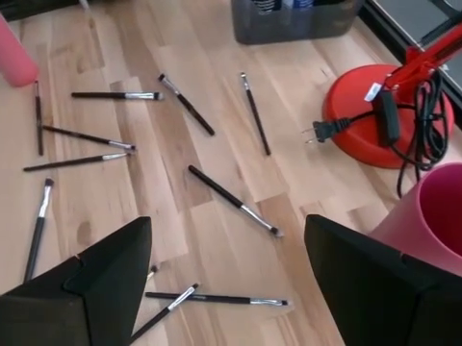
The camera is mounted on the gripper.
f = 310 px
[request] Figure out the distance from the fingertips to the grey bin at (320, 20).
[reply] It measures 44.5cm.
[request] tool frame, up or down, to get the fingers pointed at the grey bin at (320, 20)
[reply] Move the gripper up.
